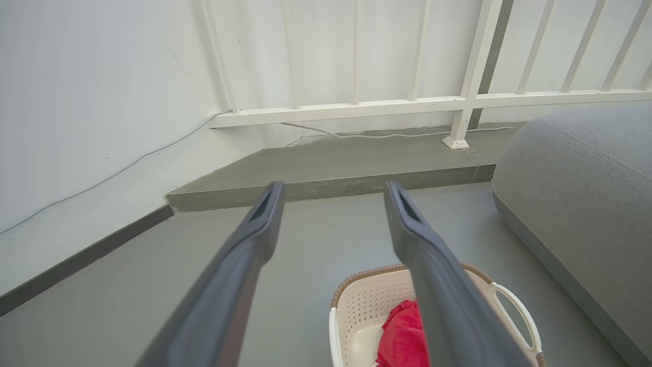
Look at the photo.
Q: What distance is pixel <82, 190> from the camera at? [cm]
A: 57.5 centimeters
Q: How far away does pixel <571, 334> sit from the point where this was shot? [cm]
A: 44.5 centimeters
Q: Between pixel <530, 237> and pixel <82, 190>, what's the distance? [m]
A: 1.051 meters
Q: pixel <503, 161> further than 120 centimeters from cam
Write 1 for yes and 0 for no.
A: 0
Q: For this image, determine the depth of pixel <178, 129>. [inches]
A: 27.5 inches
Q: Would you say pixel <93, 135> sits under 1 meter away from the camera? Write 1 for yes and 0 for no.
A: 1
